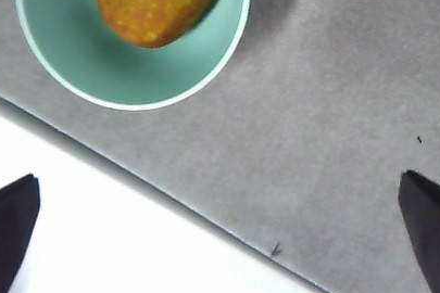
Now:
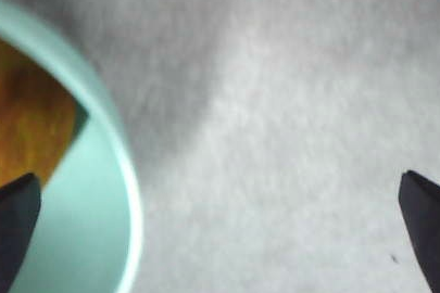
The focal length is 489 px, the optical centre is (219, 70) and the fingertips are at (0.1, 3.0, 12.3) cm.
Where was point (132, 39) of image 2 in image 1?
out of view
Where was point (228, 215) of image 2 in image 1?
[298, 84]
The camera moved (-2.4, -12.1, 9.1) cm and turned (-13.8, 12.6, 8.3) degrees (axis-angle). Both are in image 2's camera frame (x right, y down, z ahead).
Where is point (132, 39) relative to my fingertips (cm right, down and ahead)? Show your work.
Same point in image 1: out of view, so can't triangulate
Depth by eye ≈ 16.5 cm
Right of the camera = (x - centre x) × depth / focal length = (132 - 219) × 16.5 / 489 = -2.9 cm
Down from the camera = (y - centre y) × depth / focal length = (39 - 70) × 16.5 / 489 = -1.0 cm
From the fingertips = (right, down, depth) - fingertips = (-2.9, -1.0, 16.5) - (0.1, 3.0, 12.3) = (-3.0, -4.0, 4.2) cm
Would closing now pinch that exact spot? no
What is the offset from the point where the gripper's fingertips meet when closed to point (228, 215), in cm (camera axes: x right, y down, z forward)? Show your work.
Same point in image 1: (298, 84)
Lens distortion: small
Corrected for the turn = (298, 84) rotated by (13.8, -12.6, -8.3) degrees = (183, -39)
Disparity in y = -39 - 215 = -254 px
Pixels from centre = -39 - 70 = -109 px
Depth = (focal length × move down - pixels from centre × move ahead) / disparity = (489 × (-12.1) - (-109) × 9.1) / (-254) = (-5916.9 - (-991.9)) / (-254) = -4925 / (-254) = 19.4 cm
Right of the camera = (x - centre x) × depth / focal length = (228 - 219) × 19.4 / 489 = 0.4 cm
Down from the camera = (y - centre y) × depth / focal length = (215 - 70) × 19.4 / 489 = 5.8 cm
From the fingertips = (right, down, depth) - fingertips = (0.4, 5.8, 19.4) - (0.1, 3.0, 12.3) = (0.3, 2.8, 7.1) cm
Would closing now pinch that exact spot? no
